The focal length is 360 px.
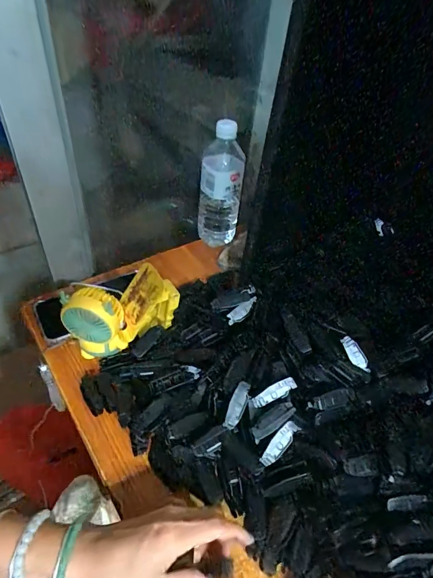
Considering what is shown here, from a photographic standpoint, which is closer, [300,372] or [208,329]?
[300,372]

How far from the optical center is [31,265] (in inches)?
57.92

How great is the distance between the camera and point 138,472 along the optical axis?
0.37 metres

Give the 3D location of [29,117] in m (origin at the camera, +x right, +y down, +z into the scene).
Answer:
(-0.331, -0.305, 0.640)

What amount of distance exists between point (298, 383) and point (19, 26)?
1.655ft

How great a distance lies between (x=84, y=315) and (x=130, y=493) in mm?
189

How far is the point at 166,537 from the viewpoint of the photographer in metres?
0.28

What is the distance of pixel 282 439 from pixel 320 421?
4.1 centimetres

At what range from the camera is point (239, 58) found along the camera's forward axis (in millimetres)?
422

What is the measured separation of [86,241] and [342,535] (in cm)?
94.4

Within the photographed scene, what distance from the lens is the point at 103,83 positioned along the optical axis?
1.696 feet

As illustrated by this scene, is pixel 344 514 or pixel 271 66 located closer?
pixel 344 514

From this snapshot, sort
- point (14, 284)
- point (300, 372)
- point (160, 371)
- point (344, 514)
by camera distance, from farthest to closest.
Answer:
point (14, 284) > point (160, 371) > point (300, 372) > point (344, 514)

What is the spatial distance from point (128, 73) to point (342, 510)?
551mm

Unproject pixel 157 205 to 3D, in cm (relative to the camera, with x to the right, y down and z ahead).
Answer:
(-14.3, -20.2, 87.0)

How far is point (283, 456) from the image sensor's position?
34.7cm

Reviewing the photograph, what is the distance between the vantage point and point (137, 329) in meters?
0.45

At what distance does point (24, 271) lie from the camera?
1447mm

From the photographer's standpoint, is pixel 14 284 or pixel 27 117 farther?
pixel 14 284

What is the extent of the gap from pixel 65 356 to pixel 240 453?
262mm

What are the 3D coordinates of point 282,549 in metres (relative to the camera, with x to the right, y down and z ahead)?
(0.059, 0.232, 0.322)

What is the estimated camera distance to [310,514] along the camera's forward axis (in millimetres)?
326

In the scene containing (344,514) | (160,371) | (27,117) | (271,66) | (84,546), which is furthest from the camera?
(27,117)
